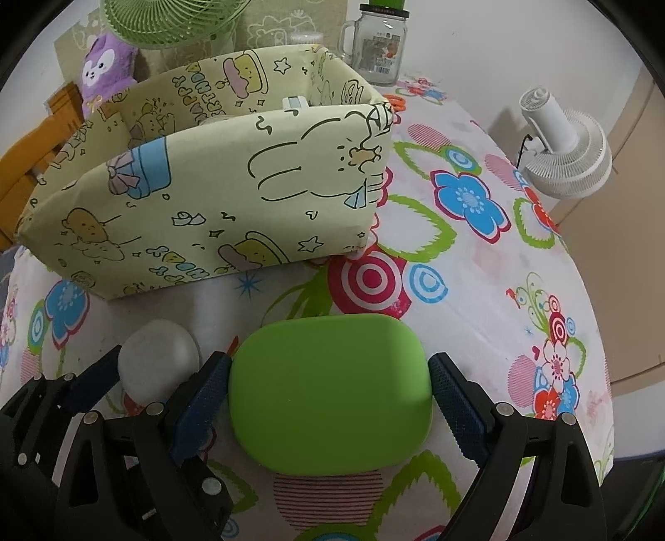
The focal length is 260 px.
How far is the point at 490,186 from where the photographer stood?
206mm

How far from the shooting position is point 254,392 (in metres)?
0.097

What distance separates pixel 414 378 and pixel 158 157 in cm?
12.9

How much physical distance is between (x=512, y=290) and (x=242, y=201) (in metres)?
0.185

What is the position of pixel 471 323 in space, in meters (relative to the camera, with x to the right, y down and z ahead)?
(0.089, 0.025, 0.144)

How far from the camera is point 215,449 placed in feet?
0.349

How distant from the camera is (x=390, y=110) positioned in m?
0.075

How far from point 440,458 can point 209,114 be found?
0.296 metres

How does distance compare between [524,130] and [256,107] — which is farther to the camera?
[524,130]

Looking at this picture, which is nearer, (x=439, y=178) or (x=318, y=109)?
(x=318, y=109)

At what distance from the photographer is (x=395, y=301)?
0.486 feet

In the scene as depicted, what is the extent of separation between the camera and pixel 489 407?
6.8cm

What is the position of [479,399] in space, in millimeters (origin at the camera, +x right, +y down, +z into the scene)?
(53, 40, 73)

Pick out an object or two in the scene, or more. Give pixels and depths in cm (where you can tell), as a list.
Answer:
- white fan (565, 145)
- green rounded case (330, 393): 9.8 cm

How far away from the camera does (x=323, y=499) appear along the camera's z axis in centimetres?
9.8

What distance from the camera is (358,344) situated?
107mm

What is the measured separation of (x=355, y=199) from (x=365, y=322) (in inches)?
2.16

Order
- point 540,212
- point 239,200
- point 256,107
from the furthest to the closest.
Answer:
point 540,212, point 256,107, point 239,200
